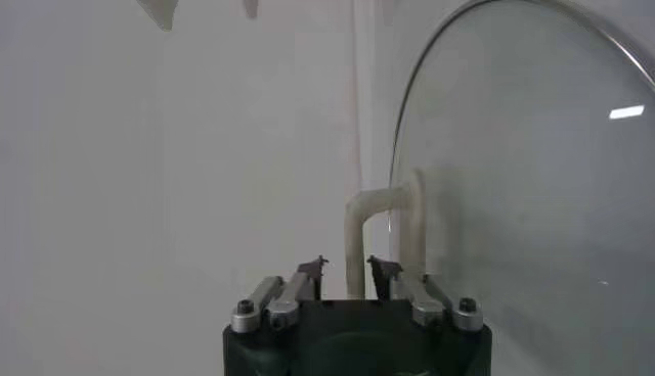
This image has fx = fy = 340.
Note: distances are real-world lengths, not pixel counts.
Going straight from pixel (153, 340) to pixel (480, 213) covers 53 cm.
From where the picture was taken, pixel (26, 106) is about 46 cm away.
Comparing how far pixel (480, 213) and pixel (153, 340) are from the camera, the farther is pixel (153, 340).
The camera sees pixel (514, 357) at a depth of 17 cm.
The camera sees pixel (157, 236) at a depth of 50 cm.
